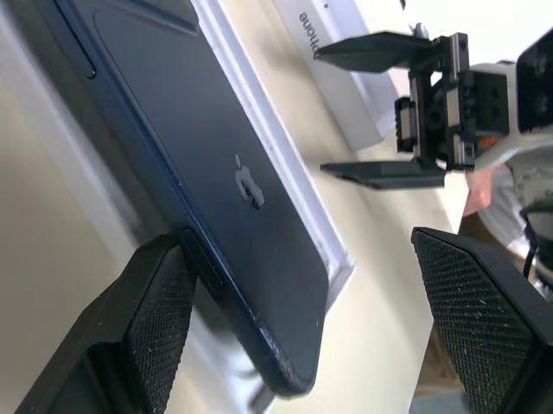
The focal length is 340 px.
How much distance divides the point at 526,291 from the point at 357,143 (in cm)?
22.6

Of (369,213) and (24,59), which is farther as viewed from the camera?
(369,213)

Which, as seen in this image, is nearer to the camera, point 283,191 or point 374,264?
point 283,191

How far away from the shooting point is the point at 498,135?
0.18 m

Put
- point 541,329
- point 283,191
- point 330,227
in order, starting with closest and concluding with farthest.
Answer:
point 541,329 < point 283,191 < point 330,227

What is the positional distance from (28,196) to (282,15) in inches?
9.06

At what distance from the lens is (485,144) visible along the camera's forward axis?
18.6 centimetres

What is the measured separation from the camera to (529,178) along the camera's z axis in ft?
0.87

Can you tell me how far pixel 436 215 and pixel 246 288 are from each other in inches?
14.23

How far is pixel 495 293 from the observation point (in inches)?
2.54

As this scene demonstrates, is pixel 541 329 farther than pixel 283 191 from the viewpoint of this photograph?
No

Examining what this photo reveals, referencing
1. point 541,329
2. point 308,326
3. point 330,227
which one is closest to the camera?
point 541,329

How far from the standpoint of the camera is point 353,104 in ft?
0.87

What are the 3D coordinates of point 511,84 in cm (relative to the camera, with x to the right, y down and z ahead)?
(12.3, -6.6, 17.6)

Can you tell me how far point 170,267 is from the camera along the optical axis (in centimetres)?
7.6

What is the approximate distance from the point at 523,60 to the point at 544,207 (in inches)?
5.98

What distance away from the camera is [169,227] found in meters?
0.09

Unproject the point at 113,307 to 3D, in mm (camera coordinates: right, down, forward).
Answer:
(-31, 18, 62)

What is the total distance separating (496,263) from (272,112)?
0.14 m

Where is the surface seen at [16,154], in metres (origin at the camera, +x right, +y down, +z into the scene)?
(-0.074, -0.015, 0.094)

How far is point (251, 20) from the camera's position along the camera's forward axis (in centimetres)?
22.6

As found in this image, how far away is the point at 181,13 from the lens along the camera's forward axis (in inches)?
5.78

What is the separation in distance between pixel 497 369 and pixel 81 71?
11.2 cm
